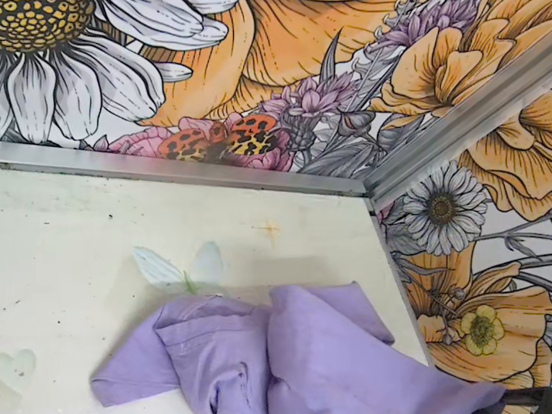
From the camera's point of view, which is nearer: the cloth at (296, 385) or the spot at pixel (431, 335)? Between the cloth at (296, 385) and the spot at pixel (431, 335), the lens is nearest to the cloth at (296, 385).
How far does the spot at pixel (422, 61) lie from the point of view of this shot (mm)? From the lens, the spot at pixel (422, 61) is about 625 mm away.
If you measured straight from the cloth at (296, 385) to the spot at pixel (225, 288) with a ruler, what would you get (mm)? The distance separating the cloth at (296, 385) and the spot at pixel (225, 288) is roughly 144 mm.
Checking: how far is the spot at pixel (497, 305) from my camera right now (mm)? The range from the camera to the spot at pixel (497, 305) is 717 mm.
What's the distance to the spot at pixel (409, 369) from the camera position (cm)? Seen from the camera, the spot at pixel (409, 369) lies at a depth of 49.3 cm.
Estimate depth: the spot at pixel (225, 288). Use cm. From the viewpoint of this photo, the spot at pixel (225, 288) is 53.6 cm away.
